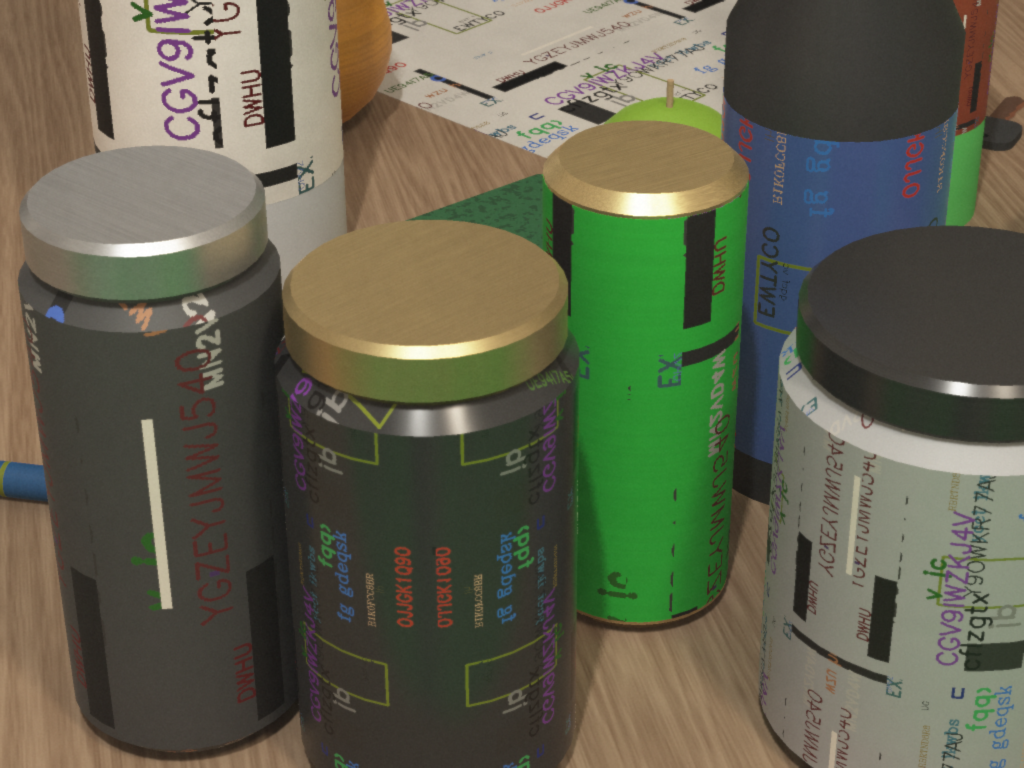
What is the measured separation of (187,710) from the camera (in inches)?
21.58

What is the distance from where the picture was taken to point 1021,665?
1.682 feet

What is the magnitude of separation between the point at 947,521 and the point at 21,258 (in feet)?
1.39

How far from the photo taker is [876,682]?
52.1 centimetres

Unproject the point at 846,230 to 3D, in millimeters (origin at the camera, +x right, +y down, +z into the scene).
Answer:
(93, -43, 607)

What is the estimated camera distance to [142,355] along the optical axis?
0.49 m

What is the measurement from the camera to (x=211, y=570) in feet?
1.74

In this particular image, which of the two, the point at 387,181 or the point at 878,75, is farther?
the point at 387,181

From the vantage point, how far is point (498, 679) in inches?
20.37

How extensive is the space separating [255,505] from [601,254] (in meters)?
0.11

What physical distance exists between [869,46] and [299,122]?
0.763ft

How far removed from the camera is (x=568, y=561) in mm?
523

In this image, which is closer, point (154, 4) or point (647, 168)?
point (647, 168)

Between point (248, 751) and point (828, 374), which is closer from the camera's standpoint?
point (828, 374)

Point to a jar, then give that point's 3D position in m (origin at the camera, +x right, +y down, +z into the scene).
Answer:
[431, 497], at (-0.018, 0.025, 0.486)

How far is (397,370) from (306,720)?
116mm

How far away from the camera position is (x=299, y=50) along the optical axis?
73.0 centimetres

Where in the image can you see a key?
(1002, 126)

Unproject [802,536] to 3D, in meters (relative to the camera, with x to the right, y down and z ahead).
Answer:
(0.070, 0.037, 0.521)
